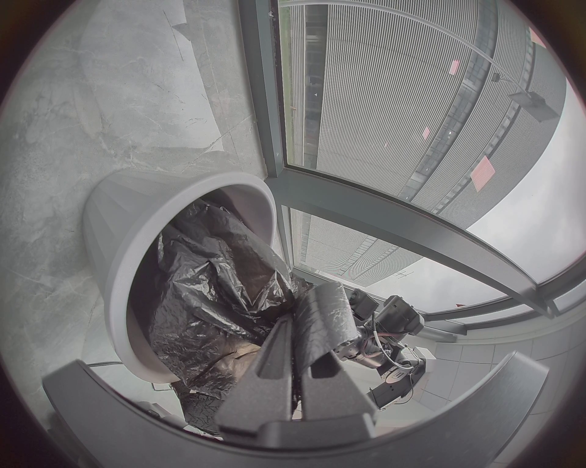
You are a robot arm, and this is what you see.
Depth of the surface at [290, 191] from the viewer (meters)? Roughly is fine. 0.59 m
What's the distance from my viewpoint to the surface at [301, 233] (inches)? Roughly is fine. 46 in
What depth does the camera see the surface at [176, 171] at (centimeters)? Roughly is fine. 27 cm
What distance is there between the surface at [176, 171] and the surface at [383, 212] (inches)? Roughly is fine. 25 in
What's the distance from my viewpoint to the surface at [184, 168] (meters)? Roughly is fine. 0.28 m
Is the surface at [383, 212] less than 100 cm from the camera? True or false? true
